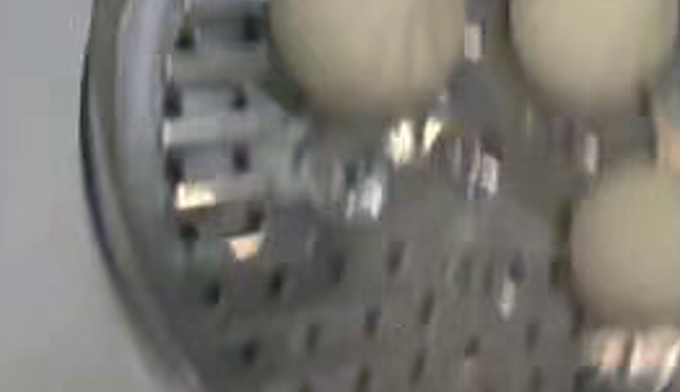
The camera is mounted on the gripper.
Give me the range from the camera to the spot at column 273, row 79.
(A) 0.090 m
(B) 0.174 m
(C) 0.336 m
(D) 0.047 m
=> (C)
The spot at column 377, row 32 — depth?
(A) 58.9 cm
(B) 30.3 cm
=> (B)
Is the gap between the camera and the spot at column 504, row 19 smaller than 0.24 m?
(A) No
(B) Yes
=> (A)
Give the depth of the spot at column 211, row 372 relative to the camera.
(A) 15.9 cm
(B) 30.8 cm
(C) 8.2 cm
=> (B)
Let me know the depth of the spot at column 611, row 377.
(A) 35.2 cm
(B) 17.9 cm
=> (A)
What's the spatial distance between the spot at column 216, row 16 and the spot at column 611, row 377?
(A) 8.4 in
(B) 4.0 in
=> (A)
